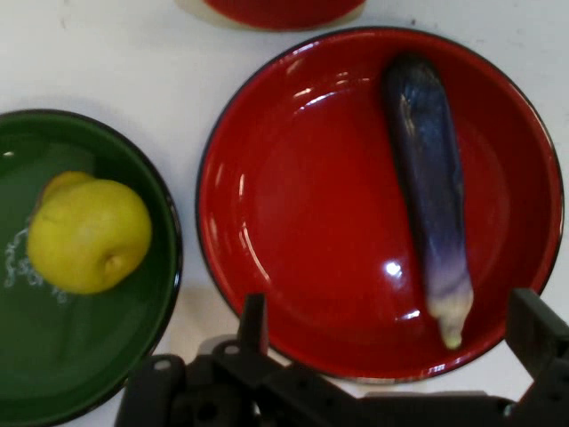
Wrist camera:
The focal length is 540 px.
Give the true size of the eggplant at 430,187 along its longest axis.
Answer:
Approximately 193 millimetres
Width across the eggplant at 430,187, please.
Answer:
Approximately 39 millimetres
Tell me how far into the scene the yellow fruit at 87,236 sits, measured from the camera.
Answer:
Approximately 345 millimetres
